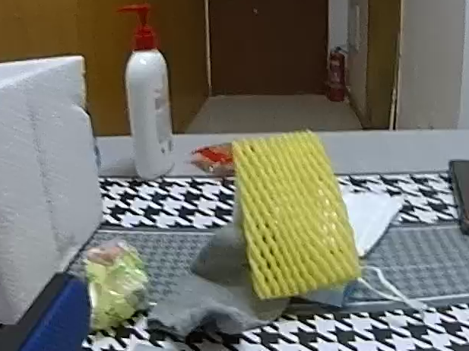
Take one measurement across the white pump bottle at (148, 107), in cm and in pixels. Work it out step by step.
Real size ≈ 19.8 cm
Endpoints: (140, 4), (154, 177)
Size in the image = √((154 - 140)² + (177 - 4)²) = 174 px
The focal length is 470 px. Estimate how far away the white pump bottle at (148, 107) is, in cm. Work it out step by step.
Distance from the camera = focal length · real size / size in the image = 470 · 19.8 / 174 = 53.5 cm
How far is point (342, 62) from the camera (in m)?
3.871
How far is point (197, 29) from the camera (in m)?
3.554
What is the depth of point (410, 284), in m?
0.329
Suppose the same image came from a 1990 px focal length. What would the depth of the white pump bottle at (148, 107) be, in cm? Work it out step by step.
Distance from the camera = focal length · real size / size in the image = 1990 · 19.8 / 174 = 226.4 cm
